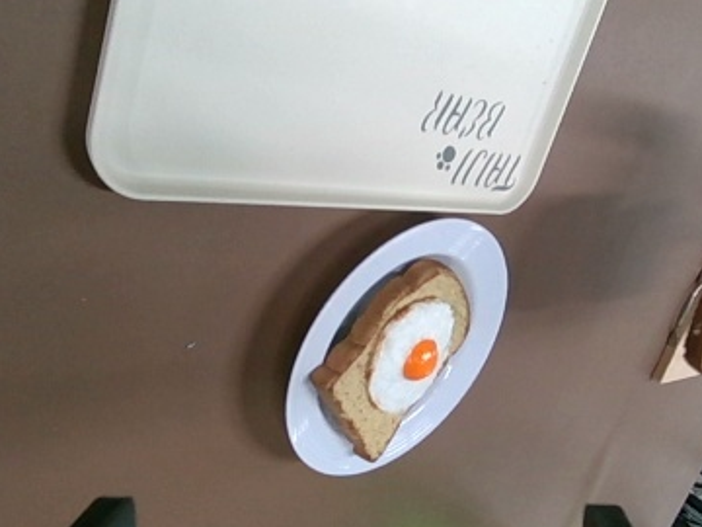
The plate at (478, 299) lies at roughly 24.2 in from the camera.
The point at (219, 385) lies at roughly 19.9 in from the camera.
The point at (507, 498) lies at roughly 35.3 in from the camera.
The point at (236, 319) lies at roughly 19.3 in from the camera.
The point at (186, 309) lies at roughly 18.2 in from the camera.
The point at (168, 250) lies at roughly 17.1 in from the camera.
